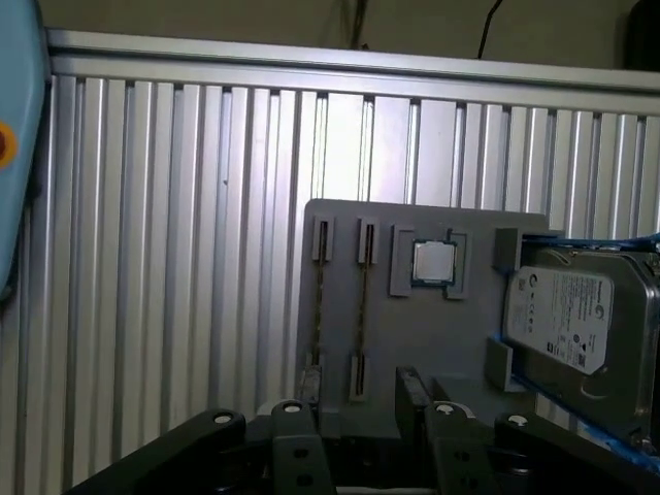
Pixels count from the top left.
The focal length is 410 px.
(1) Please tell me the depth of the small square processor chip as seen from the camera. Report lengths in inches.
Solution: 12.9
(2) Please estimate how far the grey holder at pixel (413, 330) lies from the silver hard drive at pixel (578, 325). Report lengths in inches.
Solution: 5.0
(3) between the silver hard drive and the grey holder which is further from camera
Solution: grey holder
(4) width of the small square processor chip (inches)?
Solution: 1.3
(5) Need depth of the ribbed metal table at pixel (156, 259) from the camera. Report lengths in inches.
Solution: 13.4
